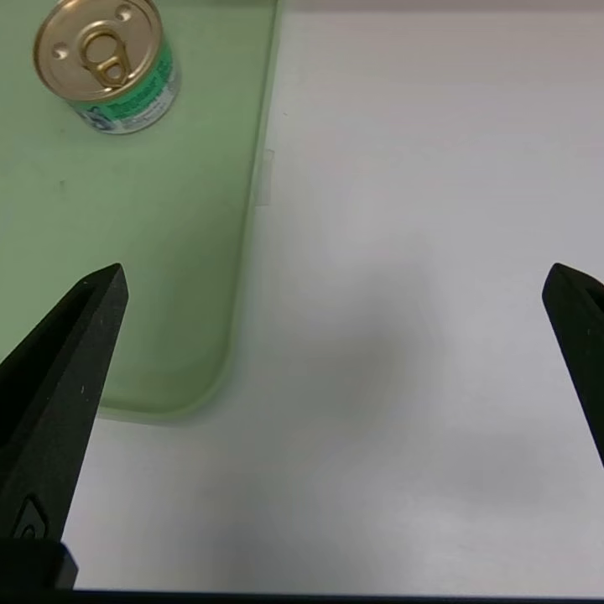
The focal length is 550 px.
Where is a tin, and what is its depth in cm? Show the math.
Location: (101, 53)
Edges: (35, 67), (176, 67)
Apparent size = 176 - 35 = 141 px
Physical size ≈ 6.9 cm
Depth = focal length · physical size / apparent size = 550 · 6.9 / 141 = 26.9 cm
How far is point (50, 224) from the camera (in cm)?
28.7
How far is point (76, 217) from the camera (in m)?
0.29
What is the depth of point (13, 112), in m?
0.31
